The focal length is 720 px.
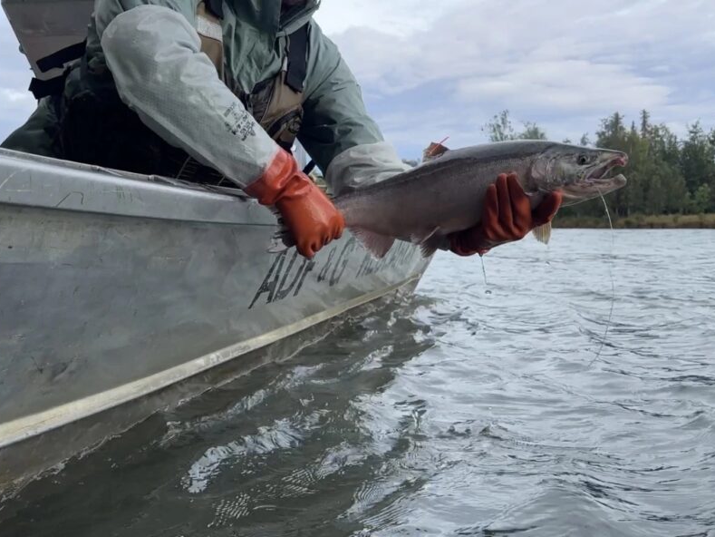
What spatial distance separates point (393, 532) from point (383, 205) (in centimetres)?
139

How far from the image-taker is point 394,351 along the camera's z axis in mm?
4839

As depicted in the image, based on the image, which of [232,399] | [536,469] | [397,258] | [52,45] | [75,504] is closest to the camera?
[75,504]

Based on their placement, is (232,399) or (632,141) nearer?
(232,399)

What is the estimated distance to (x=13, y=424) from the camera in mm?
2135

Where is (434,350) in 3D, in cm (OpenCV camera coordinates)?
(53, 56, 491)

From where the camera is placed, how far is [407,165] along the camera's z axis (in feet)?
13.1

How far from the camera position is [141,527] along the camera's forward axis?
203 cm

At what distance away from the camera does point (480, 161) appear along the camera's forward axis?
297 cm

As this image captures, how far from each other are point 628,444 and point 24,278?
2.28m

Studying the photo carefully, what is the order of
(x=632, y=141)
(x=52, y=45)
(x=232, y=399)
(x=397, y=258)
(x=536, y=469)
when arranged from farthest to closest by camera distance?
1. (x=632, y=141)
2. (x=397, y=258)
3. (x=52, y=45)
4. (x=232, y=399)
5. (x=536, y=469)

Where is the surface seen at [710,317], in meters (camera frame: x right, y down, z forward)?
(3.11, 0.43, 6.28)

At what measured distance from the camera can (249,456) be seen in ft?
8.64

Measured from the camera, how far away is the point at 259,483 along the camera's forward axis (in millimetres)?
2389

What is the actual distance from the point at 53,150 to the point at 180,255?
1.36m

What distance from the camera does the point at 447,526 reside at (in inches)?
83.6

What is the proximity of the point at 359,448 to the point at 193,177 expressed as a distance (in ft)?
4.42

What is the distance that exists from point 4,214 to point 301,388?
201cm

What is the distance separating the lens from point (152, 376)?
2799mm

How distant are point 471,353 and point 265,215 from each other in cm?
232

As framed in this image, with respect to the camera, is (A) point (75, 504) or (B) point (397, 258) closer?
(A) point (75, 504)

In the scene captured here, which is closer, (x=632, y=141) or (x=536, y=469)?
(x=536, y=469)

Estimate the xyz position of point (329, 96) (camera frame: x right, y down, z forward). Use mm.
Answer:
(-150, -922, 3885)
